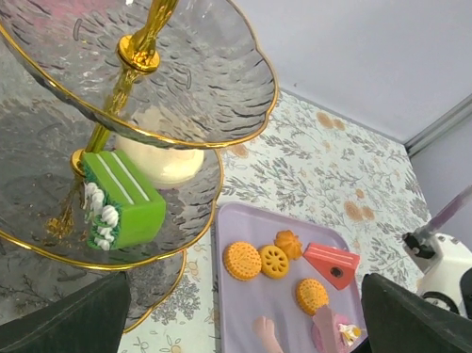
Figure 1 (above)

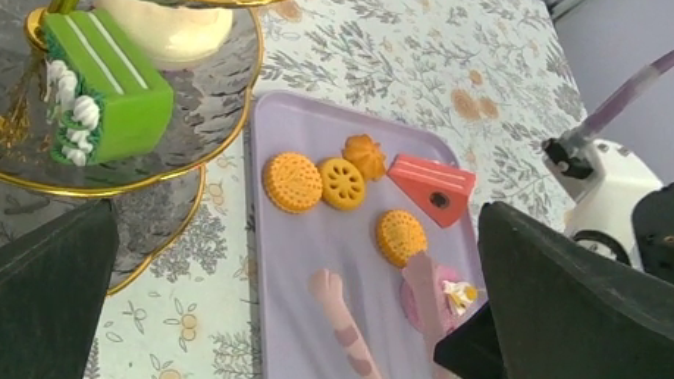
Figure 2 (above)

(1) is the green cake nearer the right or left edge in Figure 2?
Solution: left
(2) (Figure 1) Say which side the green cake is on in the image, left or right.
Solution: left
